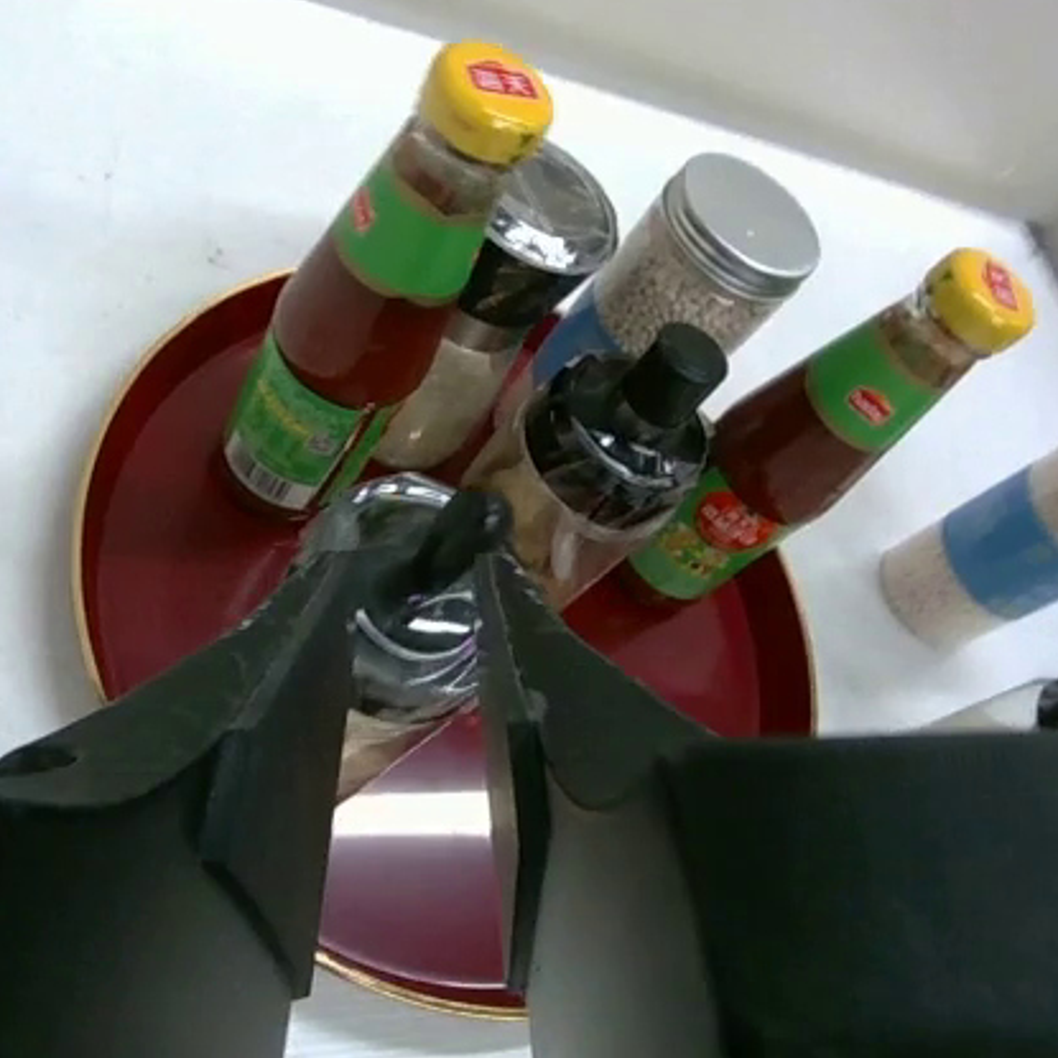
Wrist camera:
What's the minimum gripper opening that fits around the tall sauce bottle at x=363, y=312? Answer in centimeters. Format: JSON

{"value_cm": 4.2}

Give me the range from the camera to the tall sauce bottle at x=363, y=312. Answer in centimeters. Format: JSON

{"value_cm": 28.4}

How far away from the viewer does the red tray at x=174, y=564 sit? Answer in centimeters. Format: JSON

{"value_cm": 35.0}

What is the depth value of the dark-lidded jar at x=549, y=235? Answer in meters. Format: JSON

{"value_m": 0.316}

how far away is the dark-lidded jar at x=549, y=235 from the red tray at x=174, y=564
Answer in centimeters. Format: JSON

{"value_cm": 17.1}

